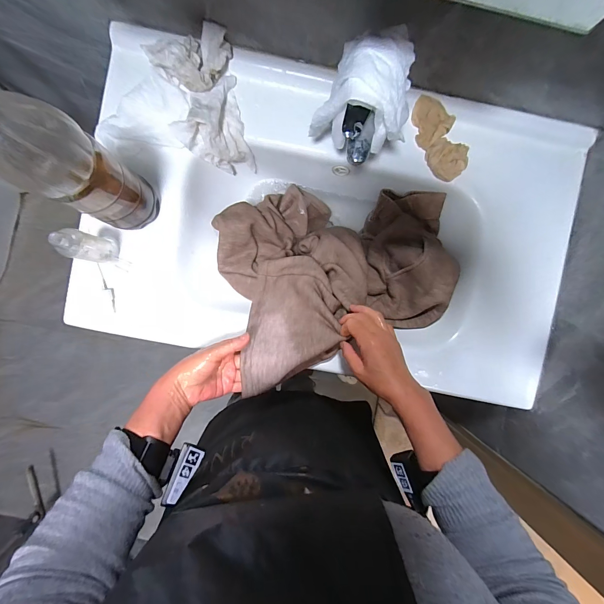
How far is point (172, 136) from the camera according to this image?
486mm

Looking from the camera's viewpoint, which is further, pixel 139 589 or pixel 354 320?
pixel 354 320

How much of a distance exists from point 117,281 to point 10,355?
1.23 m

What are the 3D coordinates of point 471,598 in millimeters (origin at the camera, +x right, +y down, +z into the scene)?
(98, 173, 180)

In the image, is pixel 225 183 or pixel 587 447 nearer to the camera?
pixel 587 447

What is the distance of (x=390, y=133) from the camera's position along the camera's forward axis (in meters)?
0.39

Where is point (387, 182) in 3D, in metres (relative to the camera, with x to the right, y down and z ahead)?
(0.160, -0.224, 0.579)

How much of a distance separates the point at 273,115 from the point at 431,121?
25.2cm

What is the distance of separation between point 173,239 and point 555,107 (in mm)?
637

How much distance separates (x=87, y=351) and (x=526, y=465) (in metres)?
1.45

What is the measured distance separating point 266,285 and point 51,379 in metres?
1.29

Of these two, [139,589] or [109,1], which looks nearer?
[139,589]

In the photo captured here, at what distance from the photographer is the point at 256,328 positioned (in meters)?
0.49

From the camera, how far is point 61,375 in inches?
50.85

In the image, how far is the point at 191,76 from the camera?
473mm

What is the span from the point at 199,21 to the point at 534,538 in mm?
911

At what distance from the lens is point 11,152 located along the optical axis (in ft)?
0.89

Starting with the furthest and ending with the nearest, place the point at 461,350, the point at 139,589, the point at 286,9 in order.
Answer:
the point at 461,350
the point at 286,9
the point at 139,589

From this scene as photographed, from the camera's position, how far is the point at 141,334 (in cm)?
49.9

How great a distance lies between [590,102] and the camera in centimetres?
46.0

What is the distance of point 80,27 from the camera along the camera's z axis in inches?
20.17

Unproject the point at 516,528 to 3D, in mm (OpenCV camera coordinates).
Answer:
(222, 235, 322)

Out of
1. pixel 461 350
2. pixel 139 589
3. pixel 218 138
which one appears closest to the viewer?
pixel 139 589
